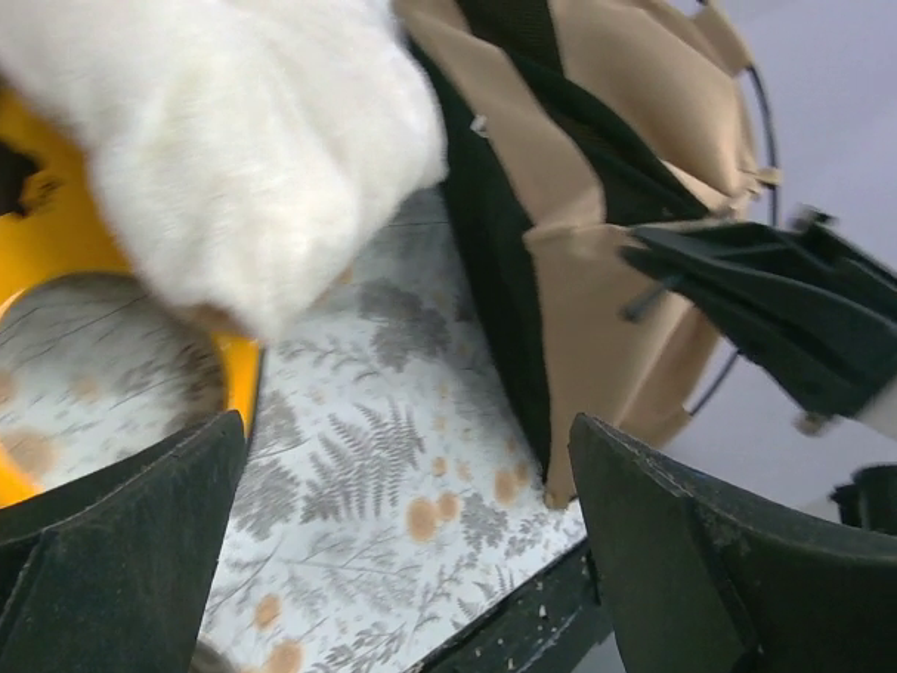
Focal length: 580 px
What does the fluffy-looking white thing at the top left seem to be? A piece of soft white cloth
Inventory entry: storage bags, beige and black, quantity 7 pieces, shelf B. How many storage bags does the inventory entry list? The entry lists 7 pieces.
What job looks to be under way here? Possibly handling a cloth and a fabric bag or bin
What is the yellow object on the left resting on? A surface with a leaf and flower print
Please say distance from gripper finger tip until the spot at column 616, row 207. ~0.399 m.
